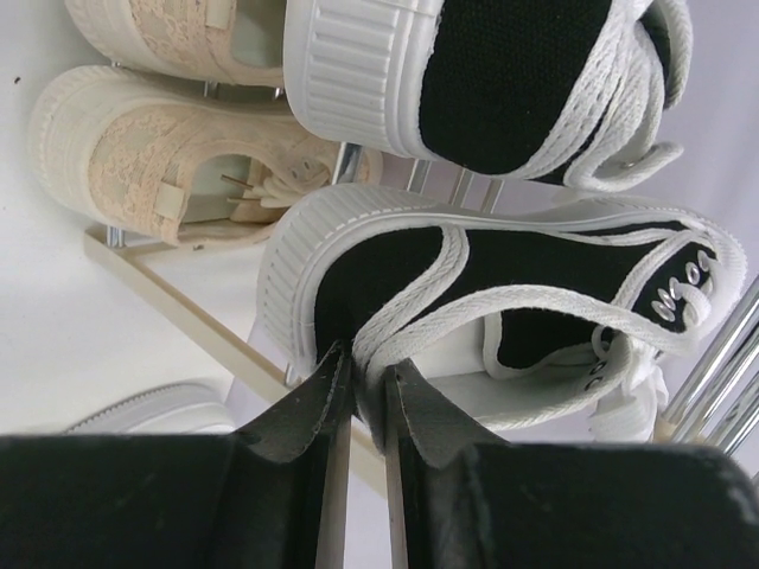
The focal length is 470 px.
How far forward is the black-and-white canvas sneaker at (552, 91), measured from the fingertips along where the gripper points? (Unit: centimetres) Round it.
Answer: approximately 1 cm
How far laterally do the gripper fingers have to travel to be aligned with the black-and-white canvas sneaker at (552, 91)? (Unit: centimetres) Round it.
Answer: right: 4 cm
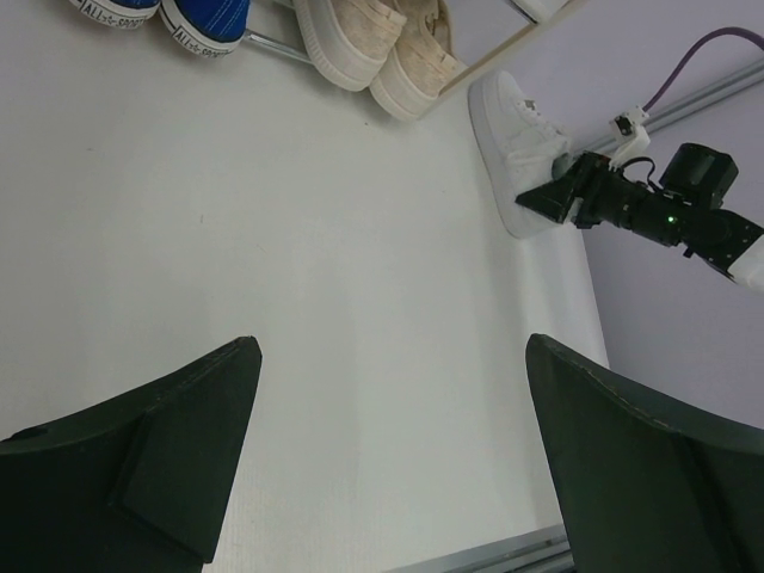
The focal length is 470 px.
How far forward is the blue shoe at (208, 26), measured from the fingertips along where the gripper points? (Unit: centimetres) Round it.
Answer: approximately 29 cm
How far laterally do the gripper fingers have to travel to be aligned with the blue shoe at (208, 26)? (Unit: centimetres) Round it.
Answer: left: 14 cm
